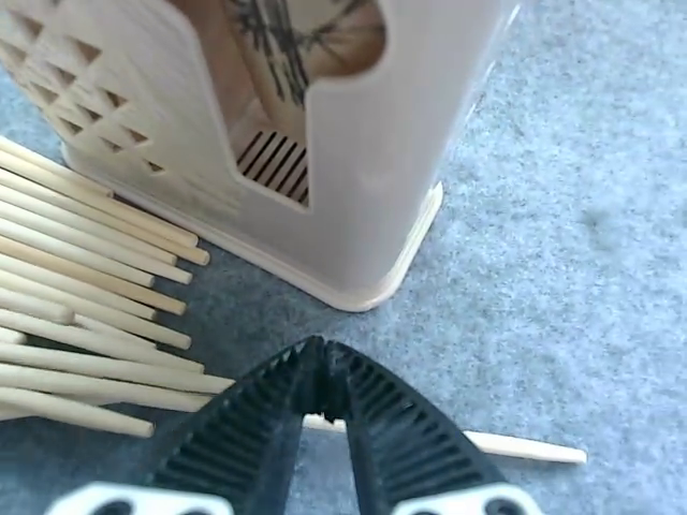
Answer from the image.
How far is the spot at (561, 471) from where the picture was taken?
=> About 15.6 cm.
I'd like the distance from the camera to the spot at (479, 252).
=> About 18.6 cm.
Give me the range from the camera to the spot at (156, 197).
=> About 17.6 cm.
Please tell me the depth of the spot at (619, 19) as seen from the camera.
=> About 24.9 cm.
